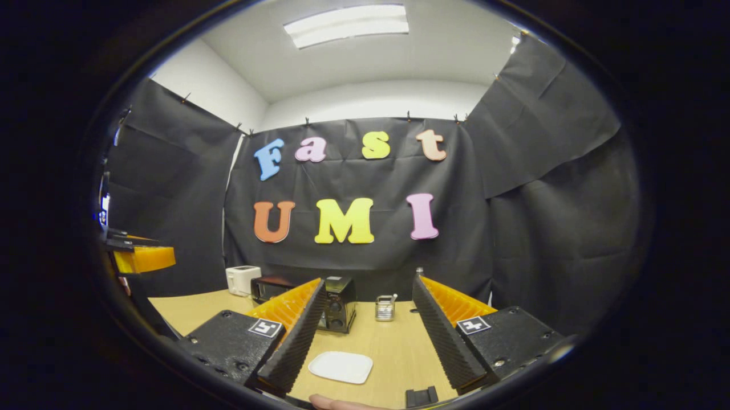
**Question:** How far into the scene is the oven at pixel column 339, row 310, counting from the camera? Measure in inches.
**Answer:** It's roughly 18.5 in from the lens.

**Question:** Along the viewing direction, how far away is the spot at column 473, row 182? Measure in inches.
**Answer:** It's roughly 42.0 in from the lens.

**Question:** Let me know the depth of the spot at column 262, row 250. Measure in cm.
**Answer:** Around 106.1 cm.

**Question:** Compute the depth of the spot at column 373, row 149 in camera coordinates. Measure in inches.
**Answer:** 49.7 in from the camera.

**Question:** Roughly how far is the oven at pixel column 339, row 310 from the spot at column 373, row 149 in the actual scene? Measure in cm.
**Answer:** It comes to 115.8 cm.

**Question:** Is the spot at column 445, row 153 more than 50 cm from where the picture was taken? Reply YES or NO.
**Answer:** YES

